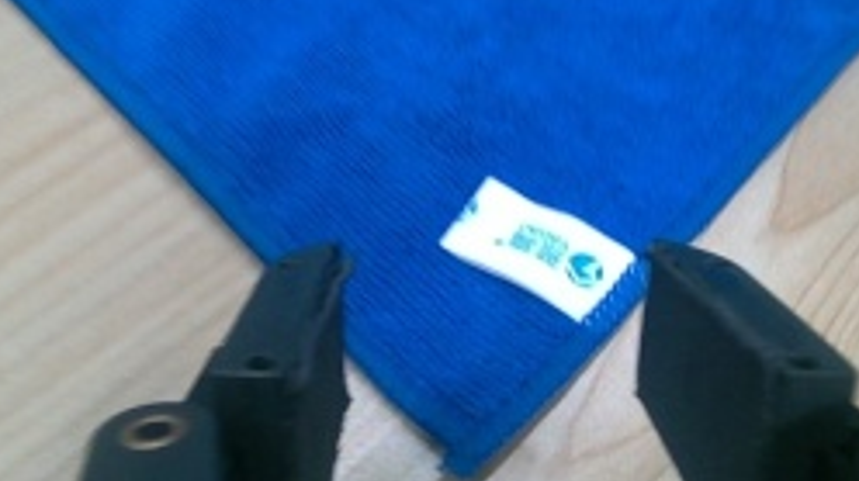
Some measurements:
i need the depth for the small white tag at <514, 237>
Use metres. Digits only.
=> 0.159
